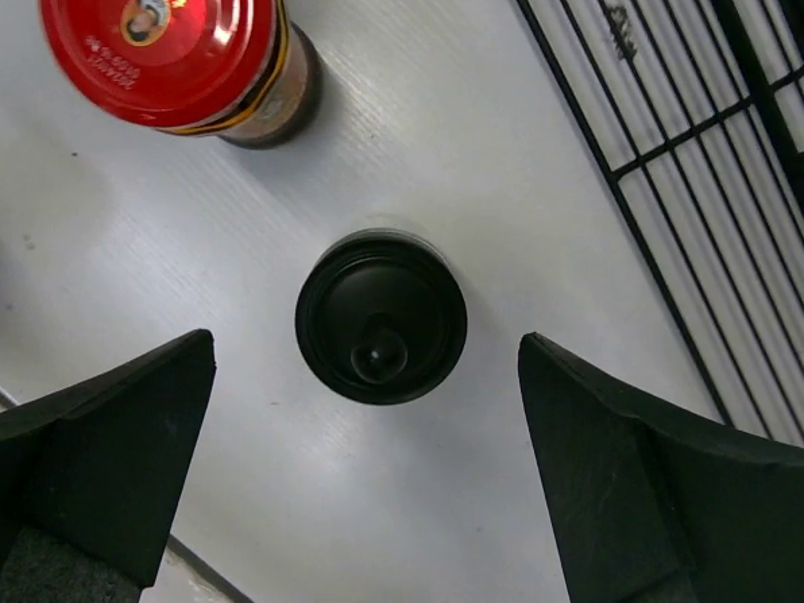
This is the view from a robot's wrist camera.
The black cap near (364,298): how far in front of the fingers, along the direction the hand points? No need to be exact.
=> approx. 0.03 m
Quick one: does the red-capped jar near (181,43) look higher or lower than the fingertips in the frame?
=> higher
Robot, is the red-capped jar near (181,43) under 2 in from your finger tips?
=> no
